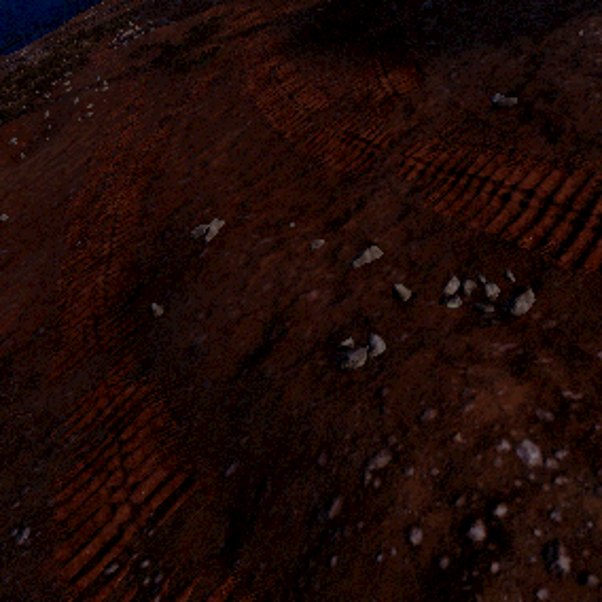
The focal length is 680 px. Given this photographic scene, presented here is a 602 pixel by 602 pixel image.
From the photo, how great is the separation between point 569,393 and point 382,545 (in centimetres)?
94

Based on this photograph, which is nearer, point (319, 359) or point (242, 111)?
point (319, 359)

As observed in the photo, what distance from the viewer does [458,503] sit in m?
2.50

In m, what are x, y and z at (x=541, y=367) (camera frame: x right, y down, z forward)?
(1.04, 0.28, 2.87)

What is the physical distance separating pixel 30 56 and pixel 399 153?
1341 inches

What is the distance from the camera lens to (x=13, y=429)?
5.01 metres

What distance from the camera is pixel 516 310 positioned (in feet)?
10.7

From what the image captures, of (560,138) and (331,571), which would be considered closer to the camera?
(331,571)

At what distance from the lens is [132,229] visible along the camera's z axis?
7.15m

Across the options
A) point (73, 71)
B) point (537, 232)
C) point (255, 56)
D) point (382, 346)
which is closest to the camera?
point (382, 346)

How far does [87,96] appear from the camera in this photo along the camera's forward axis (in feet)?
48.9

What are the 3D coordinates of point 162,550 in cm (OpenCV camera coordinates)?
(-57, 106, 328)

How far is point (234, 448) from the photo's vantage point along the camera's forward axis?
3496 mm

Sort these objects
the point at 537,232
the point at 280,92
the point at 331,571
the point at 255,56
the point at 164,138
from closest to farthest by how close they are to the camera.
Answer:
the point at 331,571
the point at 537,232
the point at 280,92
the point at 164,138
the point at 255,56

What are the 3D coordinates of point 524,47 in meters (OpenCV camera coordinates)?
(2.07, -2.34, 5.78)

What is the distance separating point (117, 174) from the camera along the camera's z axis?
29.5 ft

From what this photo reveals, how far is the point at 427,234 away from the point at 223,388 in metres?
1.53

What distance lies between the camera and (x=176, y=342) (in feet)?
15.4

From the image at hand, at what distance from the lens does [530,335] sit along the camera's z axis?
10.3 ft

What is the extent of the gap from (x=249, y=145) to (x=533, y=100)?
3.59 meters

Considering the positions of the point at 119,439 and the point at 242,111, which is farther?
the point at 242,111

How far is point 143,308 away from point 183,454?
2.12m

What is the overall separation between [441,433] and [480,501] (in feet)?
1.05
